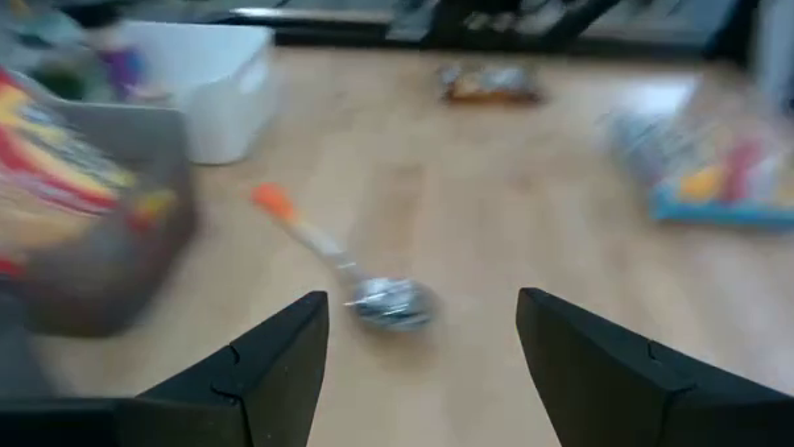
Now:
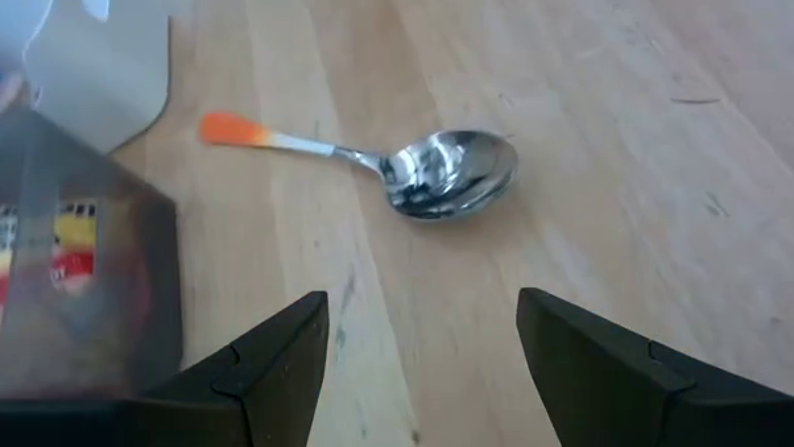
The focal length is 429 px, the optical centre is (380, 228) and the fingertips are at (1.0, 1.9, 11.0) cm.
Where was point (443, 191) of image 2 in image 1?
[392, 309]
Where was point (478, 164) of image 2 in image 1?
[420, 304]
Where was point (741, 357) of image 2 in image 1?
out of view
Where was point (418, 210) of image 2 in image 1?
[371, 313]
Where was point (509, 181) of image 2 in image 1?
[432, 325]
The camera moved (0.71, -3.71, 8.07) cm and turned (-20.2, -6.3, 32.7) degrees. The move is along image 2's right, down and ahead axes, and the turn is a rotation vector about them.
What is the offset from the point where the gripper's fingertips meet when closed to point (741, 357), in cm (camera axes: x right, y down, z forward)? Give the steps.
Match in image 1: out of view, so can't triangulate
Depth by eye ≈ 11.8 cm
Right of the camera ≈ 10.1 cm
Down from the camera ≈ 3.6 cm
Offset = (right, down, depth) - fingertips = (10.1, 3.6, 11.8) - (1.0, 1.9, 11.0) = (9.1, 1.7, 0.8) cm
Between the fingers? no
